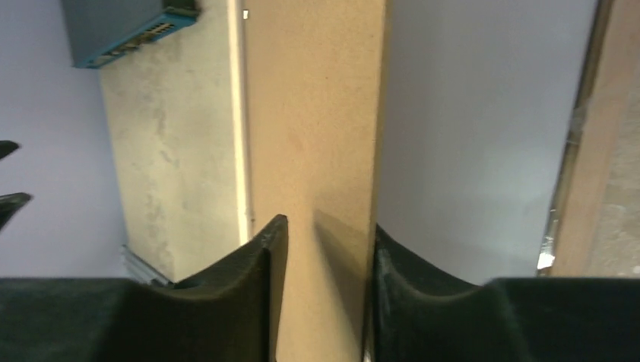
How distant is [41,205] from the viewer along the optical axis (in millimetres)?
717

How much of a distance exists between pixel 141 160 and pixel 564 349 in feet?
2.384

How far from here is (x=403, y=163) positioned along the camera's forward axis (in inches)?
10.22

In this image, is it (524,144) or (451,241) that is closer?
(524,144)

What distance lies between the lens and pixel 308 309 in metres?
0.143

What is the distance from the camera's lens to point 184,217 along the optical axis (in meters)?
0.569

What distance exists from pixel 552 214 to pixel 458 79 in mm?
105

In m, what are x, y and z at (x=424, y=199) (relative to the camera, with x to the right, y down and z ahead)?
(0.080, 0.014, 0.252)

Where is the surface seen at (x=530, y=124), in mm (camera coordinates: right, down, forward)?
(129, -35, 198)

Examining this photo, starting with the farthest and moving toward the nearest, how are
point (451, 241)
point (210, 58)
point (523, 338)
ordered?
point (210, 58)
point (451, 241)
point (523, 338)

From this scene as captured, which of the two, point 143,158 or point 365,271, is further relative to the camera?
point 143,158

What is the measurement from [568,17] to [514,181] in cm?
9.5

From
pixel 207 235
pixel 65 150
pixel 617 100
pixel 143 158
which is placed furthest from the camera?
pixel 65 150

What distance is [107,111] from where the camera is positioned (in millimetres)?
735

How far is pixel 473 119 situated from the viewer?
0.721 ft

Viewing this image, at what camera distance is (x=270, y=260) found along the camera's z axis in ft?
0.327

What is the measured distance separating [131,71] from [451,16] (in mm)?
586

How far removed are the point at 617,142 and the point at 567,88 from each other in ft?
0.127

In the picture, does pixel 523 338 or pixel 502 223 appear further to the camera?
pixel 502 223

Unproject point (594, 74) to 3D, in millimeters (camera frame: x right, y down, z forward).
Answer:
(148, -57, 174)

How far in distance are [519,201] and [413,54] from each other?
0.125m

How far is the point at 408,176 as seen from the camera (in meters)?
0.258

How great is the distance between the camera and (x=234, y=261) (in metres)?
0.091
